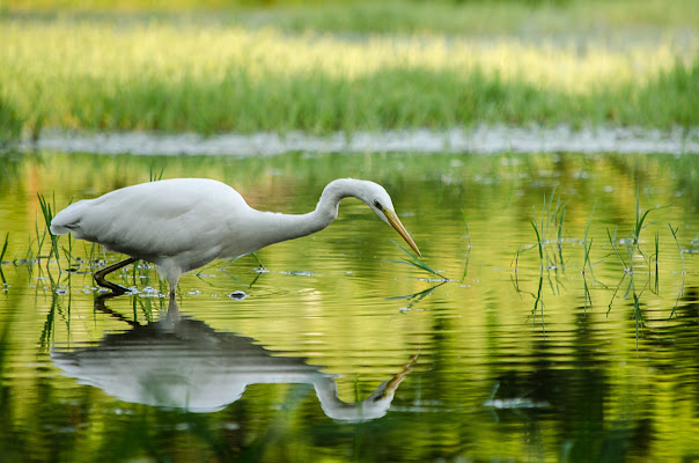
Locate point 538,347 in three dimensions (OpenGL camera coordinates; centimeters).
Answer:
(94, -58, -1216)

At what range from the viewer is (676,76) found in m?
37.1

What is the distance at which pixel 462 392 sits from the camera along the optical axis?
10461 millimetres

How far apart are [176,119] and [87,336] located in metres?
23.7

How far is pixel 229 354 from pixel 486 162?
20011 millimetres

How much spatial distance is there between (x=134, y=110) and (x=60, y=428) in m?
26.8

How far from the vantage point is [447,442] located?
30.0ft

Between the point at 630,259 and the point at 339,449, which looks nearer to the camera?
the point at 339,449

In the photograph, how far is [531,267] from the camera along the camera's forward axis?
663 inches

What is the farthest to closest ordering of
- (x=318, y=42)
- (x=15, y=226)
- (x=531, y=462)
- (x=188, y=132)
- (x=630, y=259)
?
(x=318, y=42) > (x=188, y=132) > (x=15, y=226) > (x=630, y=259) > (x=531, y=462)

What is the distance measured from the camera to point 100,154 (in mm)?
33906

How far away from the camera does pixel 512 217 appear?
21625 millimetres

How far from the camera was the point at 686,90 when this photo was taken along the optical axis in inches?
1453

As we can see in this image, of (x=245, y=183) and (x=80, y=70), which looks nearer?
(x=245, y=183)

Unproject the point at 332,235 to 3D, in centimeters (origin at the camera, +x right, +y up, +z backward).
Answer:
(-14, -3, -2014)

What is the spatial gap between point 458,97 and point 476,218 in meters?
16.5

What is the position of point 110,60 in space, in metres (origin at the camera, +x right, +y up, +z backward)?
(-3.89, 2.78, -39.75)

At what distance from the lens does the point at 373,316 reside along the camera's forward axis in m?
13.7

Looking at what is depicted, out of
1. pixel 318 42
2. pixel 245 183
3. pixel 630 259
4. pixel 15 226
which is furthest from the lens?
pixel 318 42

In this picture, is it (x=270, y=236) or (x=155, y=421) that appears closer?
(x=155, y=421)

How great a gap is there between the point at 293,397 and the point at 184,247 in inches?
175

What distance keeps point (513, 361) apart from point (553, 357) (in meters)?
0.27

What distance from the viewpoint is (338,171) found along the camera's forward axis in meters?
29.0
